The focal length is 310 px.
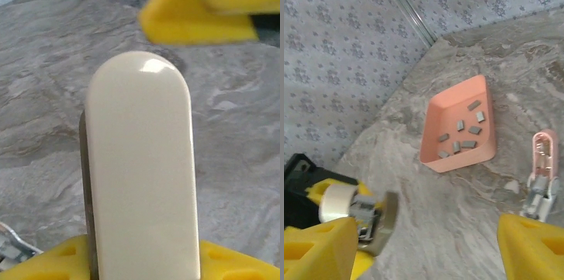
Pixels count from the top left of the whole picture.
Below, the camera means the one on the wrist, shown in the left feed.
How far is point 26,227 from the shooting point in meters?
0.28

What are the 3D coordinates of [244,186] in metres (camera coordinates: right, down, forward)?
(0.113, 0.050, 0.327)

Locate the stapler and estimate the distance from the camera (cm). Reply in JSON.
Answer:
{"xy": [140, 191], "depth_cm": 6.1}

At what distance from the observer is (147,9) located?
0.483 feet

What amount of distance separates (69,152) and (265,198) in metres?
0.22

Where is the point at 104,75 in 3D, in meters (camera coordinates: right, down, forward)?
(-0.007, -0.012, 0.059)

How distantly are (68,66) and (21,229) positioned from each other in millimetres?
281

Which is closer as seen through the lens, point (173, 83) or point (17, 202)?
point (173, 83)

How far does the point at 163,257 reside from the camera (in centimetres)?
6.3

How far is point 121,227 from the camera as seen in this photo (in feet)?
0.20

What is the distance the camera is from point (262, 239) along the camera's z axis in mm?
283

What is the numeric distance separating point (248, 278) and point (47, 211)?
0.26 metres

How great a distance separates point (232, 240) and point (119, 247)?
247 mm

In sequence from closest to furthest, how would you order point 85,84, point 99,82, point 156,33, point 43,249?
point 99,82, point 156,33, point 43,249, point 85,84

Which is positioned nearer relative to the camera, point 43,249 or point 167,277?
point 167,277

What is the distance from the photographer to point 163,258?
0.06 meters

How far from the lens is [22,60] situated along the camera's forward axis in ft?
1.60

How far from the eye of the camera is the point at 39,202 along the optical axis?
30.0cm
